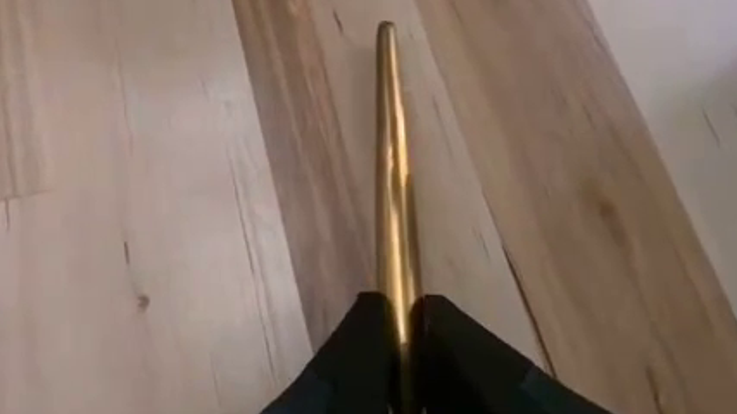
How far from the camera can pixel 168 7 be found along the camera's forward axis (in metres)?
0.117

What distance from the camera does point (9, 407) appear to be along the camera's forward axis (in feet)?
0.299

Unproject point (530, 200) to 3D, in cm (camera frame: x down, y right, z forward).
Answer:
(-0.1, 3.2, 11.2)

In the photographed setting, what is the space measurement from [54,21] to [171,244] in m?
0.055

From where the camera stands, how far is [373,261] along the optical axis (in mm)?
106

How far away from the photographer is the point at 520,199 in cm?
11.2

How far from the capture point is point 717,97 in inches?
4.89

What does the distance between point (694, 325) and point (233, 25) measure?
11.0 cm

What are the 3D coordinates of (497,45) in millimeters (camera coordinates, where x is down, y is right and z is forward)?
(-35, 28, 123)

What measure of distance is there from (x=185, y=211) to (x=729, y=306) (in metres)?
0.106

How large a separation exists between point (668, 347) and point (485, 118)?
5.6 centimetres

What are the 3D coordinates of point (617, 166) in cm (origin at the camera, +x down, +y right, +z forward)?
(-0.8, 5.1, 11.6)

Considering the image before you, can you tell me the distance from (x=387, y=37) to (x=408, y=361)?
0.217ft

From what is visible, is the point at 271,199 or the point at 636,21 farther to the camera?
the point at 636,21

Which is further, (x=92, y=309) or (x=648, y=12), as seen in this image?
(x=648, y=12)

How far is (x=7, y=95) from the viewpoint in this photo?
108 mm

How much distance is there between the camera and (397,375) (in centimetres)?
9.3

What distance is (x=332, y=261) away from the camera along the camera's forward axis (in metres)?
0.104

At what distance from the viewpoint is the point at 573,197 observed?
0.113 meters

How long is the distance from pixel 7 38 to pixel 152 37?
1.14 inches

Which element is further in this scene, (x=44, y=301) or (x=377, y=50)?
(x=377, y=50)
